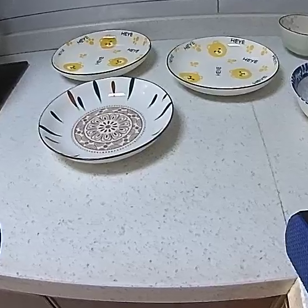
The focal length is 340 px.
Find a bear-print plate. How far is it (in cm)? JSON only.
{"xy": [101, 54], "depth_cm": 69.3}
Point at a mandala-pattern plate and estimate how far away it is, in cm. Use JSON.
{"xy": [106, 119], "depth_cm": 50.3}
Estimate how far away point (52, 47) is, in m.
0.753
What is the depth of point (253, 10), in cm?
68.7
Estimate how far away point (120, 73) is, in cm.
58.9
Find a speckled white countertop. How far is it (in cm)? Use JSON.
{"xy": [192, 203], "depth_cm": 37.0}
